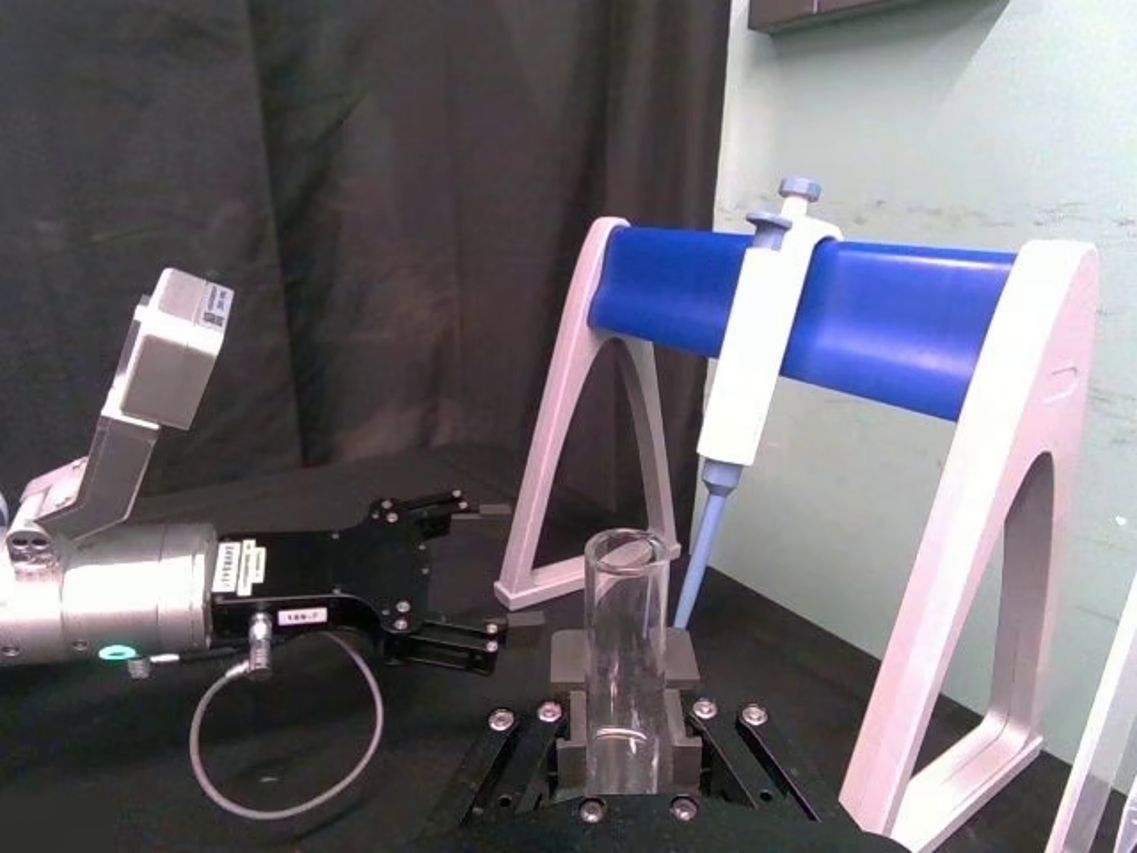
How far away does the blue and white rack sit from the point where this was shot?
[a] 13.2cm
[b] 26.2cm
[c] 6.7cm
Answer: b
